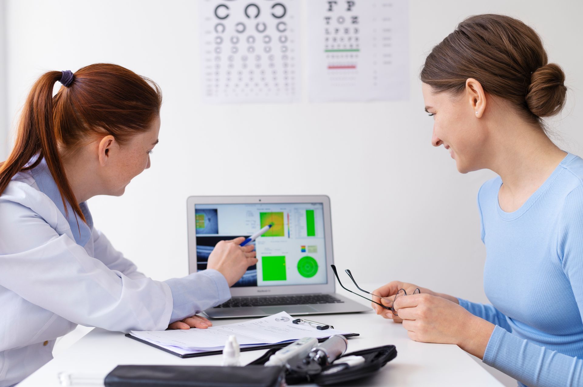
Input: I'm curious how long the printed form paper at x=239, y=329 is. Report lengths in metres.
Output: 0.309 metres
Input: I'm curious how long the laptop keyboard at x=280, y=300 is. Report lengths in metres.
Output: 0.244 metres
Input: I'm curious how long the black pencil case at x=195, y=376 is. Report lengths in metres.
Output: 0.189 metres
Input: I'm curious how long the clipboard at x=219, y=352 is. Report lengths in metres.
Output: 0.303 metres
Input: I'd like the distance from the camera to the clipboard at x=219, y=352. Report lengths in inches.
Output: 34.6 inches
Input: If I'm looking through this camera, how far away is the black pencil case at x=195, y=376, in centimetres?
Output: 71.3 centimetres
